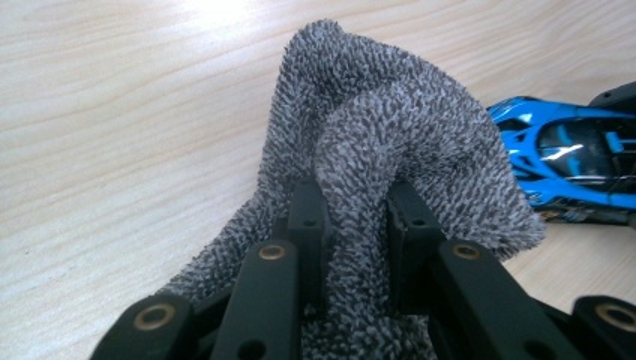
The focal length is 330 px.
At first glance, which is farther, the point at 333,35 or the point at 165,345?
the point at 333,35

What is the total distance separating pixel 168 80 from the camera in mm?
166

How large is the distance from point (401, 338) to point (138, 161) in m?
0.13

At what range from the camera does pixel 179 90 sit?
165mm

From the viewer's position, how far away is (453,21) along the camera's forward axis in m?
0.23

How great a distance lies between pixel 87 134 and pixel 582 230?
262 millimetres

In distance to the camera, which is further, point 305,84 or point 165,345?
point 305,84

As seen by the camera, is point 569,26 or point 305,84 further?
point 569,26

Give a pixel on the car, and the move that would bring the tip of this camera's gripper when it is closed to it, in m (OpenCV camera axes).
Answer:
[570, 158], offset (0.120, -0.019, 0.052)

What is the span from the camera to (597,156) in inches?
6.54

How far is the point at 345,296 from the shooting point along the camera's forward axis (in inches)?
3.09

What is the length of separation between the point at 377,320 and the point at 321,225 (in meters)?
0.03

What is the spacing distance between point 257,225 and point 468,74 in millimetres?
178

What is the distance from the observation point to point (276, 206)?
114 millimetres

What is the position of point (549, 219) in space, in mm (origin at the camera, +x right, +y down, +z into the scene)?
(122, 21, 171)

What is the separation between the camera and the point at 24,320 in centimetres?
11.7

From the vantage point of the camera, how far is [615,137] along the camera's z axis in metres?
0.17

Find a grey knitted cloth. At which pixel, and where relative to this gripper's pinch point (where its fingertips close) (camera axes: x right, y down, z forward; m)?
(390, 143), offset (0.011, -0.018, -0.020)

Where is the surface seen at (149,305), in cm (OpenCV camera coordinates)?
(-3.1, 2.3, 5.9)
